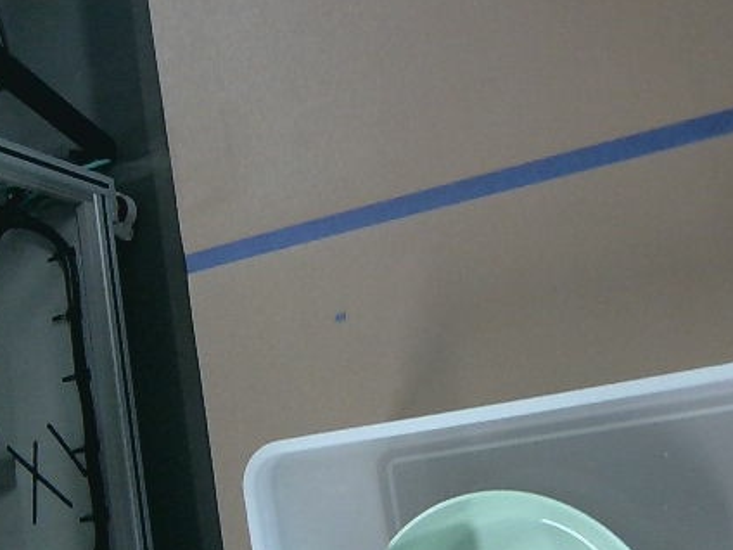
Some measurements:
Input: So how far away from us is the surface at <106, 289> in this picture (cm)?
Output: 98.2
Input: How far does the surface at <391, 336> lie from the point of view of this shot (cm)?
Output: 38.1
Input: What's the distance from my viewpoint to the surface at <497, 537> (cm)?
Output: 33.1
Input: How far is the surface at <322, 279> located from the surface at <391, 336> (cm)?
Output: 4.6
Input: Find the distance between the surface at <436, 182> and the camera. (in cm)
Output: 38.5
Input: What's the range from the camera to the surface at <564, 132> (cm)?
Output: 36.7
